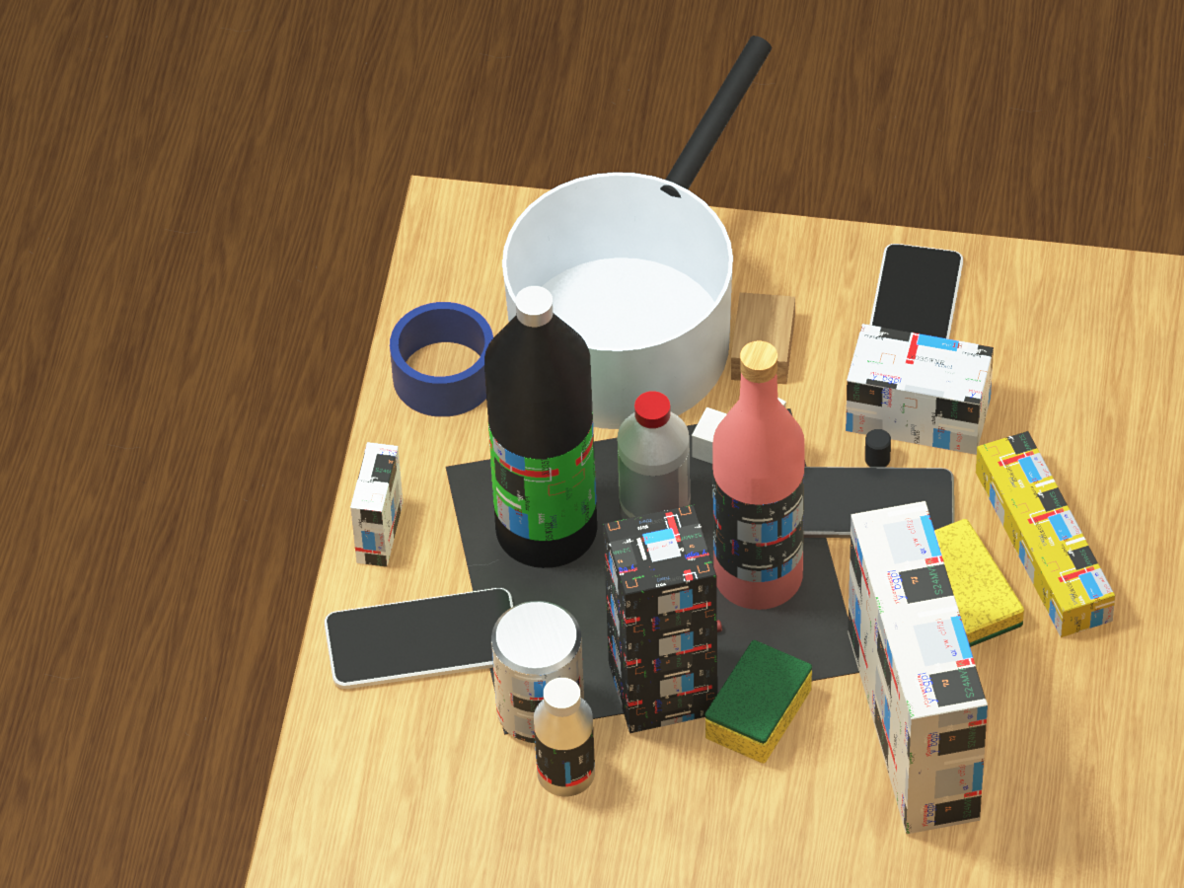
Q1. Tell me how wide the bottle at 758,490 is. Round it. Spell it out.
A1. Seven centimetres

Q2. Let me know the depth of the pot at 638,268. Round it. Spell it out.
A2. Four hundred forty-six centimetres

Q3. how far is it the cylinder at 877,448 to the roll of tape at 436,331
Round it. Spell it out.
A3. Forty-one centimetres

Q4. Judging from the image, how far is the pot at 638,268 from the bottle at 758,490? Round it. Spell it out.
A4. Forty-two centimetres

